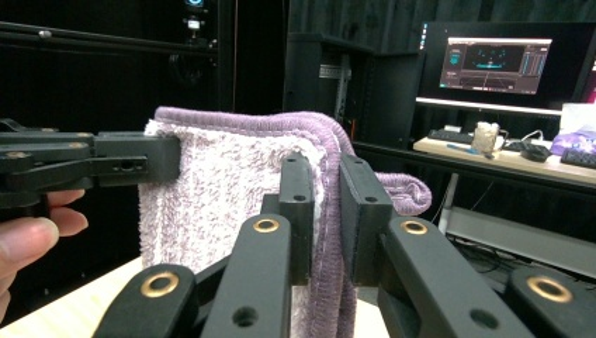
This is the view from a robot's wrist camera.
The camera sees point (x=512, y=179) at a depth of 0.893 metres.
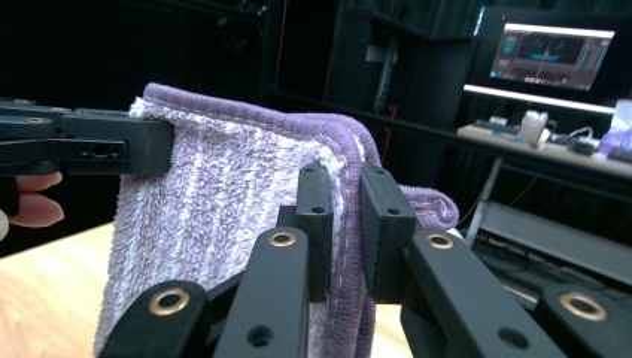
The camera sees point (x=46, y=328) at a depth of 0.337 metres.
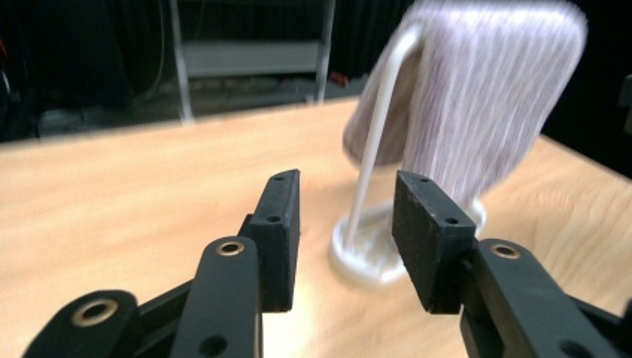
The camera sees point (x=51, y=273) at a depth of 0.243 metres.
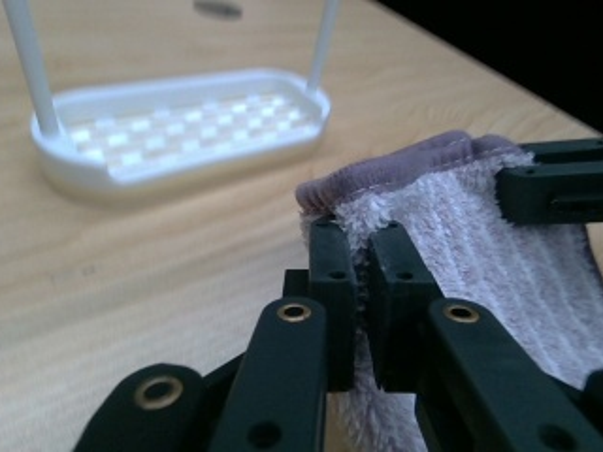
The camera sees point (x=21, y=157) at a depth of 0.211 metres.
